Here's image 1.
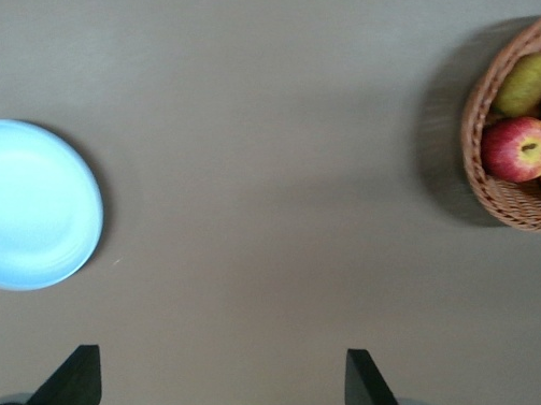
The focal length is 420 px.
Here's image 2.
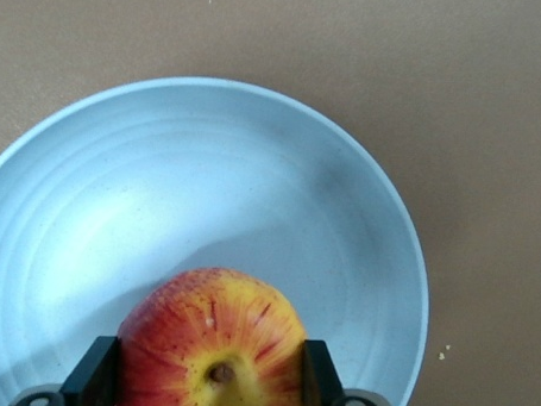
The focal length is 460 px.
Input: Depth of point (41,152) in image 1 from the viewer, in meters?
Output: about 0.451 m
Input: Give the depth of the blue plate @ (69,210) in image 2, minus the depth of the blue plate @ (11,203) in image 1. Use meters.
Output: -0.281 m
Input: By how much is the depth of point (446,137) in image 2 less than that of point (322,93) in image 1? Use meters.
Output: 0.259 m
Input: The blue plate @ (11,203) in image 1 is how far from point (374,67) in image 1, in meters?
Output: about 0.446 m
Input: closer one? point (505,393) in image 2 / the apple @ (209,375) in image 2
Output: the apple @ (209,375) in image 2
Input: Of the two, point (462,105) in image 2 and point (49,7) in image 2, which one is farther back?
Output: point (462,105) in image 2
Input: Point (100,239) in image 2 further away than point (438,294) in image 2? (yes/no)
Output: no
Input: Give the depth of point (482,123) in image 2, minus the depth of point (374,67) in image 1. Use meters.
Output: -0.255 m
